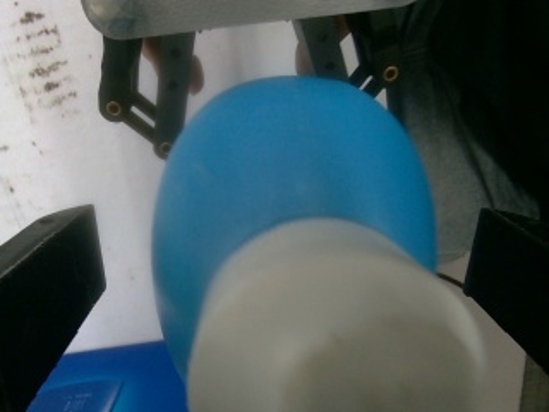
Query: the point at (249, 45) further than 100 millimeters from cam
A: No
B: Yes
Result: B: Yes
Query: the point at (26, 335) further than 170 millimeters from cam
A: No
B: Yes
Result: A: No
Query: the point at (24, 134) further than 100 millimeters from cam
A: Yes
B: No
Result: A: Yes
